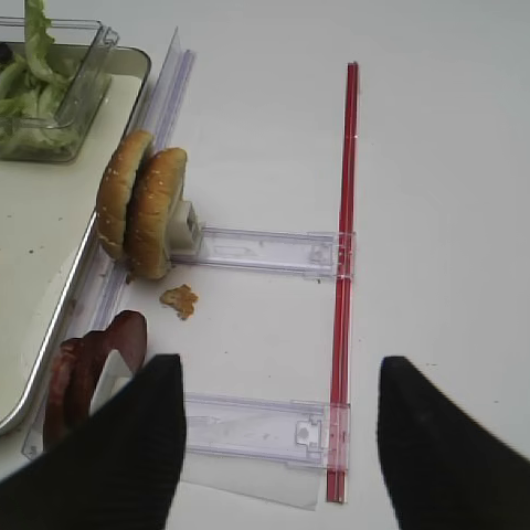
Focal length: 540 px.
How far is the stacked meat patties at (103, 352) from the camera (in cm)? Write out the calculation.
Actual size ≈ 7.6 cm
Edges: (45, 408), (143, 315)
Size in pixels = √((143 - 45)² + (408 - 315)²) = 135 px
Depth = focal length × actual size / size in pixels = 540 × 7.6 / 135 = 30.4 cm
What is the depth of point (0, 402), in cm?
32.6
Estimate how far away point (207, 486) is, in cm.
30.2
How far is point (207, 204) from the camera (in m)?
0.416
